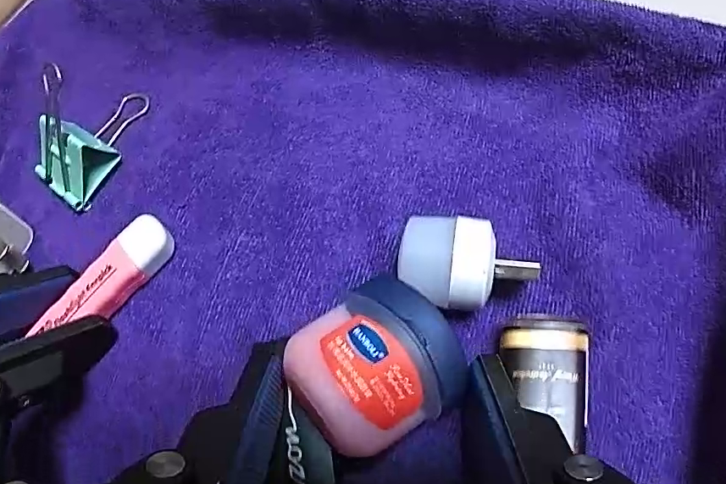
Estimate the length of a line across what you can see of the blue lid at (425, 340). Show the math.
Actual size ~ 3.4 cm
Edges: (376, 276), (464, 390)
Size in pixels = sqrt((464 - 376)**2 + (390 - 276)**2) = 144 px
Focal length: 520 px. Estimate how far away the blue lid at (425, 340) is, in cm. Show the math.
Depth = focal length * actual size / size in pixels = 520 * 3.4 / 144 = 12.3 cm
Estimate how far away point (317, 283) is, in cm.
14.8
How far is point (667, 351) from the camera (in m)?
0.122
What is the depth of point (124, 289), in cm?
15.2
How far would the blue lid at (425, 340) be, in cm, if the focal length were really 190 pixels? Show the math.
Depth = focal length * actual size / size in pixels = 190 * 3.4 / 144 = 4.5 cm
